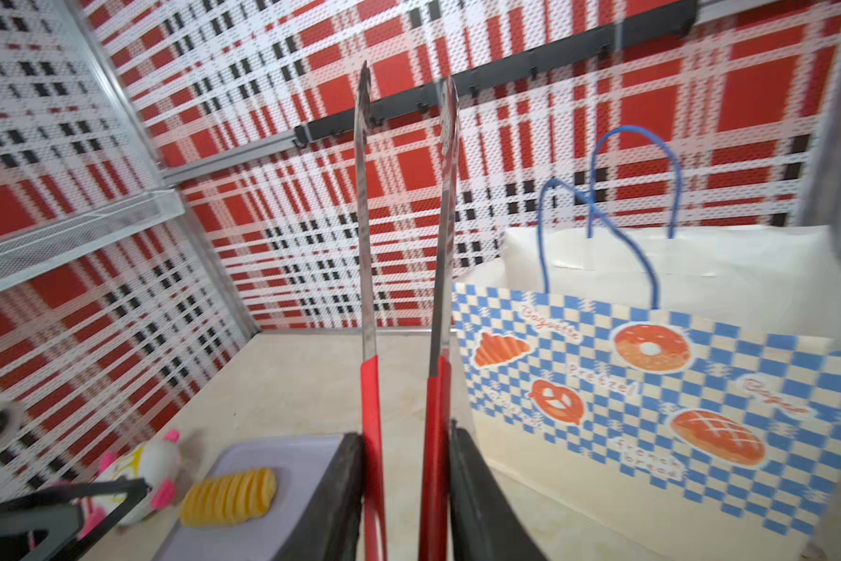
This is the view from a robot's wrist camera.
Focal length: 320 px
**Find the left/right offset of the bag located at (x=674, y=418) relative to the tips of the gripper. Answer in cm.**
Roughly 21.7 centimeters to the right.

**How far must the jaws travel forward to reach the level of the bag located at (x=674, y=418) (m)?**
Approximately 0.114 meters.

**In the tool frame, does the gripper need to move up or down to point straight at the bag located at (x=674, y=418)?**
You'd move down.

